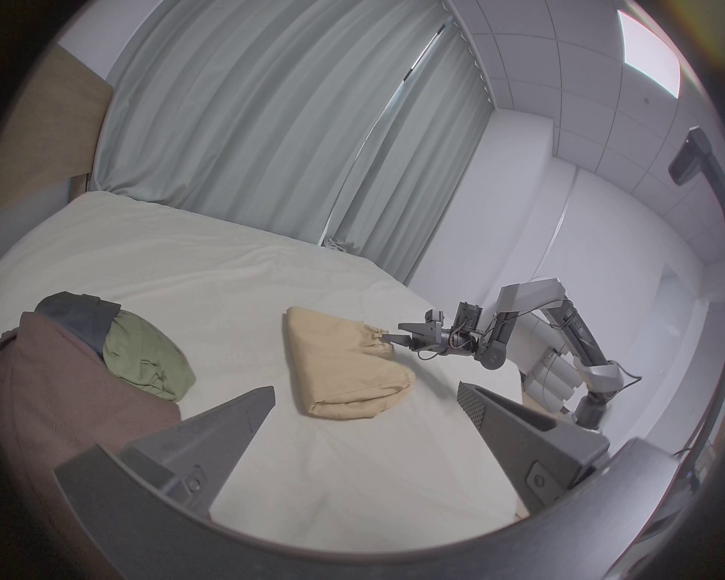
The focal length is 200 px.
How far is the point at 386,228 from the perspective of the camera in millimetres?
1753

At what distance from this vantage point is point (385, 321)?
680mm

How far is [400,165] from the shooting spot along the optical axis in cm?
138.1

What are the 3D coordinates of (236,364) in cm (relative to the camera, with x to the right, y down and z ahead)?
(-19.3, 11.3, 25.8)

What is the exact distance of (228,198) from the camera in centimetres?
86.7

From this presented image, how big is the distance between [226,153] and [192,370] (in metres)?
1.060

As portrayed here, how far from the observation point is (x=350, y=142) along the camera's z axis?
1082 mm

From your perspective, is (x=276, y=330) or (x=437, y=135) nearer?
(x=276, y=330)

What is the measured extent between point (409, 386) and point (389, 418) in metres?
0.096

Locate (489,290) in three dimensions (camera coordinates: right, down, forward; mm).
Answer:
(1492, 2, 2049)

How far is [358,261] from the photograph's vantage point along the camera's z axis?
1.477 meters

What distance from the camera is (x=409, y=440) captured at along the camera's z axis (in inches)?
10.89

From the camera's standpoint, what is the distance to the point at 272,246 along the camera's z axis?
85.8 cm

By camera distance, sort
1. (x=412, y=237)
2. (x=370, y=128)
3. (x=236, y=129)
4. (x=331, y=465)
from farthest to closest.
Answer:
(x=412, y=237)
(x=370, y=128)
(x=236, y=129)
(x=331, y=465)

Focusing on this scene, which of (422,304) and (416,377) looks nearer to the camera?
(416,377)

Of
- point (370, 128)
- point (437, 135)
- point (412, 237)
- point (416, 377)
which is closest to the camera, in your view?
point (416, 377)

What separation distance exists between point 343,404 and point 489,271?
7.466 ft

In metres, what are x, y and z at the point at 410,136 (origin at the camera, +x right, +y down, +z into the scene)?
(0.373, -1.198, 1.263)

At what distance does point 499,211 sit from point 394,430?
241.3 cm

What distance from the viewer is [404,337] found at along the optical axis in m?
0.457

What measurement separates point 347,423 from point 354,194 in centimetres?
140.6

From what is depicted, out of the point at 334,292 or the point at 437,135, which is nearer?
the point at 334,292

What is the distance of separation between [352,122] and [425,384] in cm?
142.6
